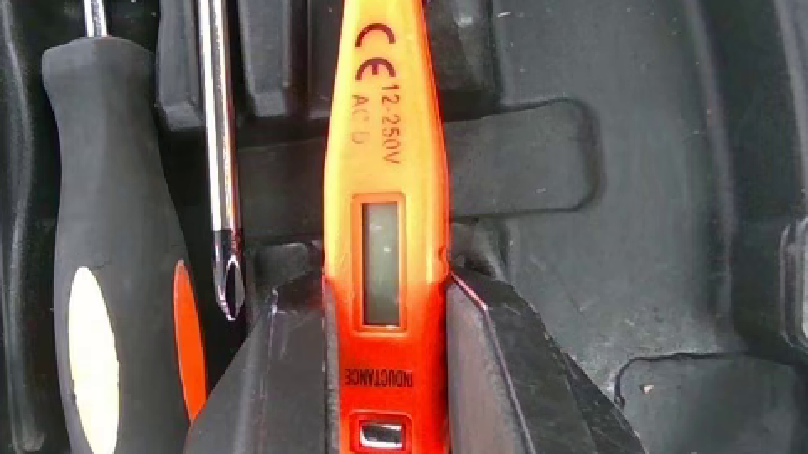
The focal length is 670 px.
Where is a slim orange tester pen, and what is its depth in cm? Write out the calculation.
Pixel: (372, 170)
Edge pixels: (322, 221), (450, 221)
Apparent size = 450 - 322 = 128 px
Physical size ≈ 1.8 cm
Depth = focal length · physical size / apparent size = 670 · 1.8 / 128 = 9.4 cm
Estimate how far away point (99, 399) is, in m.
0.107
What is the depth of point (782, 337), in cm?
9.4
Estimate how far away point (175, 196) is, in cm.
11.8
